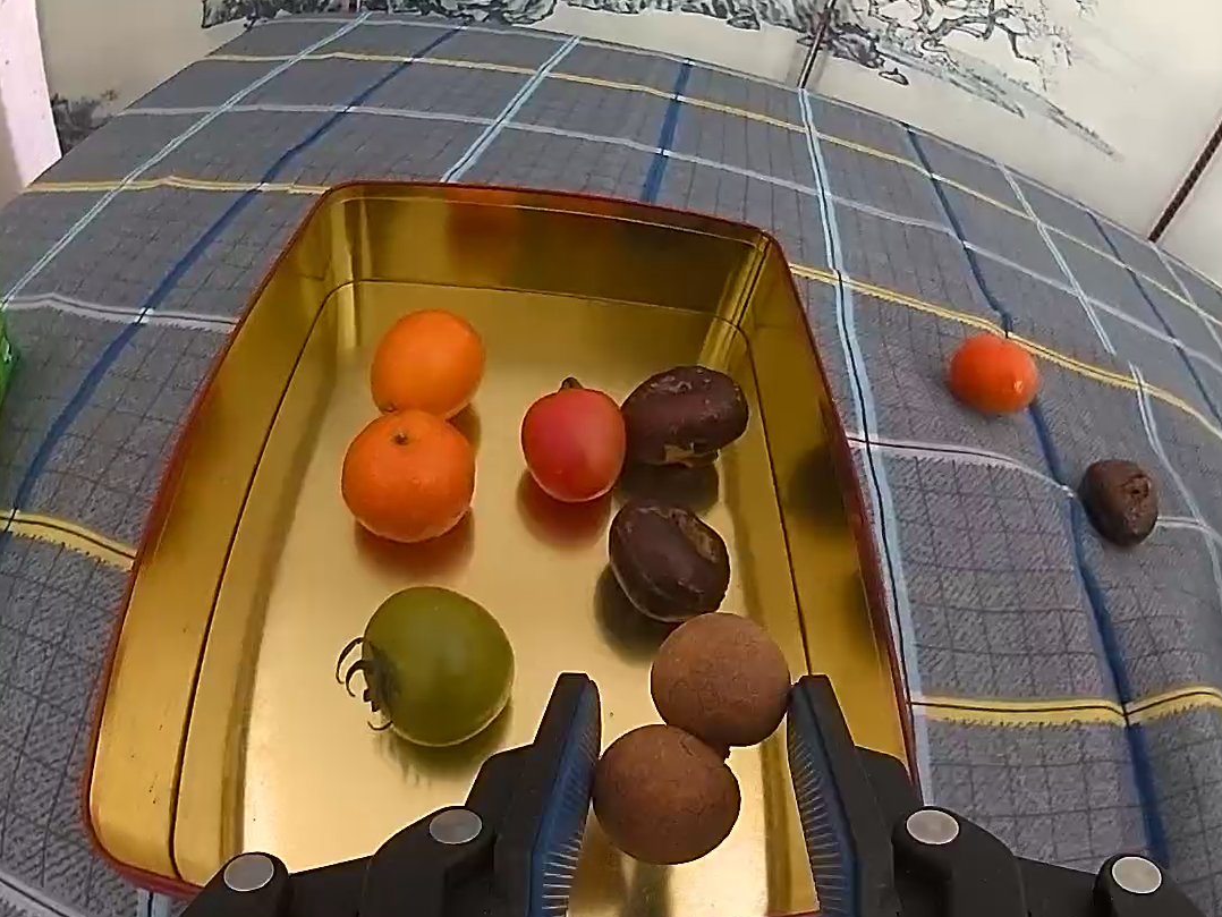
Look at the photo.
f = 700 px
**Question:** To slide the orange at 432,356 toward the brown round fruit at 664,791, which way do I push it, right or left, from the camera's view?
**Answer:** right

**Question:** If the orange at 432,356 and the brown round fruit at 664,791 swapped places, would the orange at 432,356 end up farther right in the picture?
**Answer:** yes

